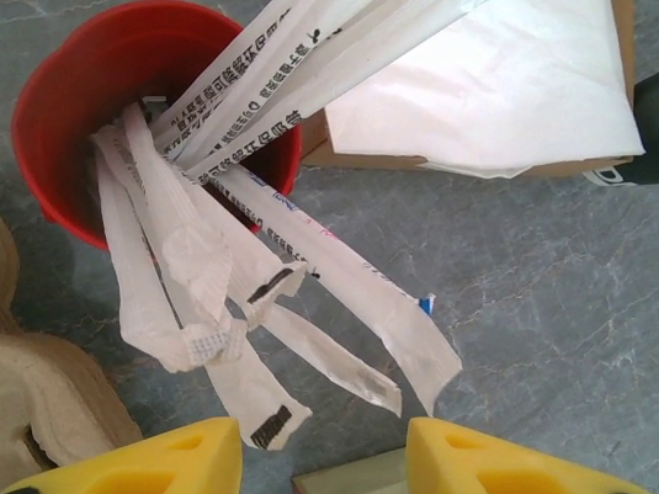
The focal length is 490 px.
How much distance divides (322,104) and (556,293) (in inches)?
10.87

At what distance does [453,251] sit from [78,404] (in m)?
0.249

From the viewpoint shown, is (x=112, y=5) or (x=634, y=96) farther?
(x=634, y=96)

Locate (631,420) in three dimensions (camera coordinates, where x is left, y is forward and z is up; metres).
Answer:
(-0.237, 0.379, -0.136)

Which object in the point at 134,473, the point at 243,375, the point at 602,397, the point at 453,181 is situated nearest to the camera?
the point at 134,473

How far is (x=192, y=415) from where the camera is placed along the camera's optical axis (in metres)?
0.280

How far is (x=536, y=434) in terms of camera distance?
0.352 metres

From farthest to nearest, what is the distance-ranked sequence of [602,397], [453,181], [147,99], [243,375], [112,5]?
[602,397] → [453,181] → [112,5] → [147,99] → [243,375]

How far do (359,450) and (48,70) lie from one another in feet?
0.880

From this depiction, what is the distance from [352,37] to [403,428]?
0.258 meters

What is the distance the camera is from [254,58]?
0.161 m

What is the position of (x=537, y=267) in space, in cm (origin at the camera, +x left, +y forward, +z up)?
(-15.2, 35.7, -1.5)

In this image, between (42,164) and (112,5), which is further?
(112,5)

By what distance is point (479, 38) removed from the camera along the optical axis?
30.0 centimetres

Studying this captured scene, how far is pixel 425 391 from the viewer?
0.343 ft

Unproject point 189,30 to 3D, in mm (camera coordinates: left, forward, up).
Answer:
(54, 185, 83)

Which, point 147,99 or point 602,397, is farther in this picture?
point 602,397

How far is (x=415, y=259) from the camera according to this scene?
1.074 ft

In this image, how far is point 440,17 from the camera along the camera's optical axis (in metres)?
0.131

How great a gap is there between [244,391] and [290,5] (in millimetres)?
112

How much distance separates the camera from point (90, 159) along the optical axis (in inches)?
9.12

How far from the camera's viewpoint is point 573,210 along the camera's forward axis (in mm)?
369

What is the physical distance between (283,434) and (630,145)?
0.297 meters
